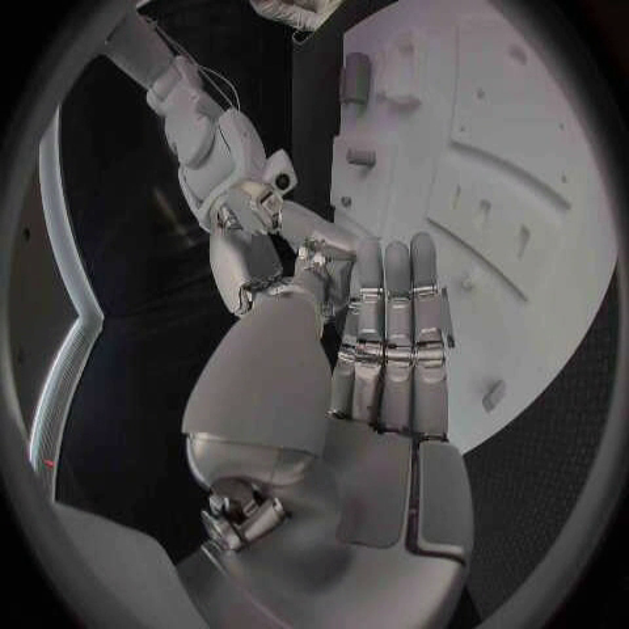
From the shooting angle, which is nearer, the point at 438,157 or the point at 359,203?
the point at 438,157

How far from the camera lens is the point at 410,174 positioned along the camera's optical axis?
15.9 cm

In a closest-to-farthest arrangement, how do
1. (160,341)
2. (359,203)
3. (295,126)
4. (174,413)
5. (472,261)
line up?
(472,261) → (359,203) → (295,126) → (174,413) → (160,341)

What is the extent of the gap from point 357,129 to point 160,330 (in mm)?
1490

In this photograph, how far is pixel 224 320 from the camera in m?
1.07

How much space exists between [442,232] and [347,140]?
0.632 feet

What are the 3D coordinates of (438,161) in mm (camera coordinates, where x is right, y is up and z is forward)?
(114, 115, 120)

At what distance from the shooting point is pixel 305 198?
49.1cm

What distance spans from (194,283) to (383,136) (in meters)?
1.70

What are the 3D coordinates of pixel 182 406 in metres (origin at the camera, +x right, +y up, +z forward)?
(-0.653, -0.361, 0.678)

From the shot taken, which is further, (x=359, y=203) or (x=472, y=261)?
(x=359, y=203)

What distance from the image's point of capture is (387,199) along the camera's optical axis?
0.20 meters

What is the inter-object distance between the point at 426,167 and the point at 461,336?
14.2 cm

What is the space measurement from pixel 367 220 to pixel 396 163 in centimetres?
7.9

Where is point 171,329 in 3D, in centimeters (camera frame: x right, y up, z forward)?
(-104.5, -8.6, 102.4)

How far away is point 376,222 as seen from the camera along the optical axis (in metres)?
0.22

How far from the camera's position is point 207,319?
1085mm

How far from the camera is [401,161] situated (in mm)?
164

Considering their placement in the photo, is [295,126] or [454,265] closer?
[454,265]

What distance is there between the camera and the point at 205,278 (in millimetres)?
1417

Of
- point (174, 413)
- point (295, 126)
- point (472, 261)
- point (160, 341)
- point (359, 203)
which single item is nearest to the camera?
point (472, 261)

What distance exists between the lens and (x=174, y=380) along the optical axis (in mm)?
772

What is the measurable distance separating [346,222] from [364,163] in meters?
0.12
